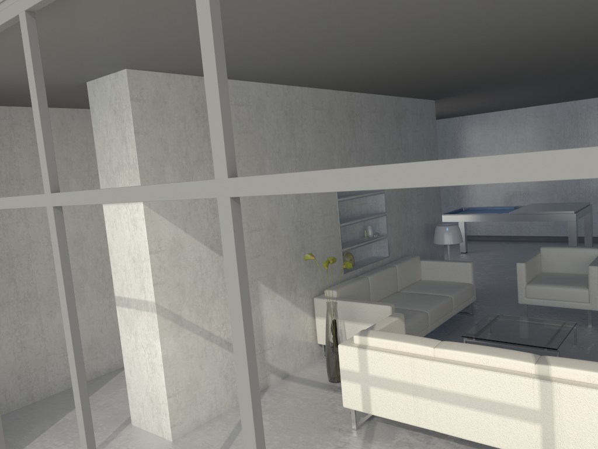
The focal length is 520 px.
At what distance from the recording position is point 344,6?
2.41m

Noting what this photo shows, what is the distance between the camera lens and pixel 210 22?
1.29m

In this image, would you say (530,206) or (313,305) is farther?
(530,206)

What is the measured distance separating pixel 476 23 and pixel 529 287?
10.8 feet

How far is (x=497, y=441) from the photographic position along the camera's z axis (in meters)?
2.84

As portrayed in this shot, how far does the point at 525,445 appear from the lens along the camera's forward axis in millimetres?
2749

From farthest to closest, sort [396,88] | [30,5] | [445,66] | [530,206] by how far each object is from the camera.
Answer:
[530,206] → [396,88] → [445,66] → [30,5]

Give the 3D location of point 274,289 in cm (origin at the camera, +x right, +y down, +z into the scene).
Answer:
(-21, 55, 437)

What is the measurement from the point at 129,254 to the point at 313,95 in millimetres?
2278

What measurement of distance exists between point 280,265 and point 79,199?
272cm

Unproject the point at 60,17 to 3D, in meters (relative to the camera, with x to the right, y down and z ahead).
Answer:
(-1.01, -0.88, 2.19)

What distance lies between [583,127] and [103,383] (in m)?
8.53

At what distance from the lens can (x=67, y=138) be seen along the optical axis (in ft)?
15.3

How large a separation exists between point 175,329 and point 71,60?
5.99 ft

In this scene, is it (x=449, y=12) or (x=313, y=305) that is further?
(x=313, y=305)

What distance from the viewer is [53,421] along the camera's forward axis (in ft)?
13.2

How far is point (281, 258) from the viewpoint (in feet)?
14.6

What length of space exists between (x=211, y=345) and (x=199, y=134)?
155 cm

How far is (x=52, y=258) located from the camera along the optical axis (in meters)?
4.56

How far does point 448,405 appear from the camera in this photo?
3.00m

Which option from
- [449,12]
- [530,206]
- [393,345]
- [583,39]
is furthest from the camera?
[530,206]

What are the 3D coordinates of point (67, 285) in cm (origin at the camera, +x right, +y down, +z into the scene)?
(-89, 23, 198)

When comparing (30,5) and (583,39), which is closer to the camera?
(30,5)
